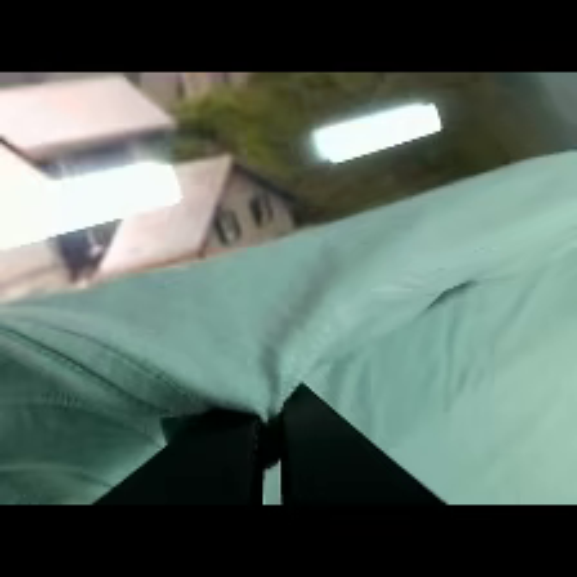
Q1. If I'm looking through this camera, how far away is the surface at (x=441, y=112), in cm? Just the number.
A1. 47.6

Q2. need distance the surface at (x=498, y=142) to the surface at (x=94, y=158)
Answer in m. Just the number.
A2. 0.365

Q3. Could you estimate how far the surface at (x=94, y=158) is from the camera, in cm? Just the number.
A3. 29.4

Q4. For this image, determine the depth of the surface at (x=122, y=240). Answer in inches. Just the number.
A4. 11.8

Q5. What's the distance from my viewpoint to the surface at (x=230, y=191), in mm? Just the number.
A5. 342

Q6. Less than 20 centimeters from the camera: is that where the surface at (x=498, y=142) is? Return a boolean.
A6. false

